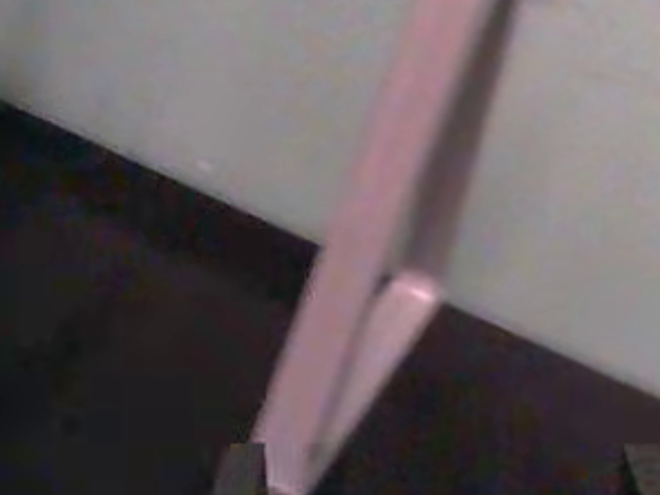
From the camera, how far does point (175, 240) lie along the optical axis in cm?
45.0

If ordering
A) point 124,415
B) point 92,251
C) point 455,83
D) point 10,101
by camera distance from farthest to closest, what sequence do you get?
point 10,101, point 92,251, point 124,415, point 455,83

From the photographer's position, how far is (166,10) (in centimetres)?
47.1

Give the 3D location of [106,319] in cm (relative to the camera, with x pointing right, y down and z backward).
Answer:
(-9.5, 3.0, -38.9)

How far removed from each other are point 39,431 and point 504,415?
0.20m

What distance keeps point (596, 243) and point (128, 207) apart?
0.782 ft

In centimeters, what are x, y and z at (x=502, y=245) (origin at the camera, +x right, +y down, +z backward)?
(8.7, -0.1, -44.0)

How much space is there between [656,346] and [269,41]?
250 mm

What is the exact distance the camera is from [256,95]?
0.47 m

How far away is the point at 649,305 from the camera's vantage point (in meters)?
0.42

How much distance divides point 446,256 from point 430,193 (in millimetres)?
37

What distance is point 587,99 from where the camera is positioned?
0.39m

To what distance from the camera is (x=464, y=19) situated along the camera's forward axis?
0.863ft

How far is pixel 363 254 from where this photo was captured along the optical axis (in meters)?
0.29

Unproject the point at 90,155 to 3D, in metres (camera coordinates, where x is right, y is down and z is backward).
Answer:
(-0.132, -0.052, -0.500)

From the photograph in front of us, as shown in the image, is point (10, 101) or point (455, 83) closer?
point (455, 83)

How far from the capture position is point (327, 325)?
0.983 ft

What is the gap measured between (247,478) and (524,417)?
26.6 centimetres

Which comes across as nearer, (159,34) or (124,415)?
(124,415)

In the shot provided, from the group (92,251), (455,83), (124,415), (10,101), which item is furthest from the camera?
(10,101)

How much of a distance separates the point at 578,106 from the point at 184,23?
212mm

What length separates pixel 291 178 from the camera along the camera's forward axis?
48.1cm
